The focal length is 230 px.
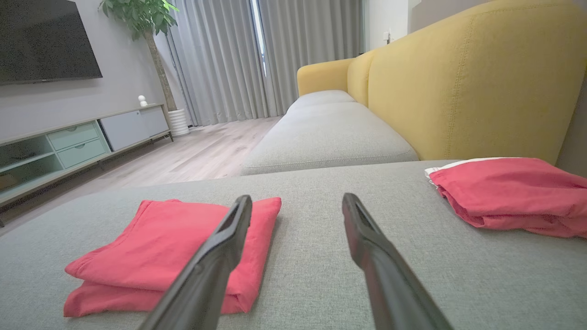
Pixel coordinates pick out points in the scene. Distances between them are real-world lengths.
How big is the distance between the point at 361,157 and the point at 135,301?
1.871 feet

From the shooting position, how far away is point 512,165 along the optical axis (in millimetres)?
292

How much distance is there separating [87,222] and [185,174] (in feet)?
4.63

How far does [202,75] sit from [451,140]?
154.61 inches

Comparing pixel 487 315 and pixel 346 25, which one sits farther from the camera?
pixel 346 25

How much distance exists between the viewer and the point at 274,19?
10.346 ft

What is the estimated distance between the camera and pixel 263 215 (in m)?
0.28

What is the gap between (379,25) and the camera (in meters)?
2.22

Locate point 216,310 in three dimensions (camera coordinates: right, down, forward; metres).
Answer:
(-0.023, 0.038, 0.067)

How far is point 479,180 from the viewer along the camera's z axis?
282mm

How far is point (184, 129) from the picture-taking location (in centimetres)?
325.0

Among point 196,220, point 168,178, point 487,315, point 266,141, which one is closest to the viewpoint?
point 487,315

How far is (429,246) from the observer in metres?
0.24

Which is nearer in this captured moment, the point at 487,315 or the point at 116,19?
the point at 487,315

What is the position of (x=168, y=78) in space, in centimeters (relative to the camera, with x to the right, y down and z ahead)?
(-192.1, -160.4, 341.4)

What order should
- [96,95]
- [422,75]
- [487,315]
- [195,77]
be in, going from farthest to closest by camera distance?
[195,77] → [96,95] → [422,75] → [487,315]

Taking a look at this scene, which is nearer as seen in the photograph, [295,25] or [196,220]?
[196,220]

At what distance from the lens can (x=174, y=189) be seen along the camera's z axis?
19.35 inches

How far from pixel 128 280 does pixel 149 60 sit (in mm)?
3830

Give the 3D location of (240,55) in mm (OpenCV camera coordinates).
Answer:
(-812, -1949, 3409)

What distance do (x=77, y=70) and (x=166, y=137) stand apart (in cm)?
128.2

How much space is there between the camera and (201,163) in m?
1.92

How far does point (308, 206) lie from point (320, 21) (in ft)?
11.80
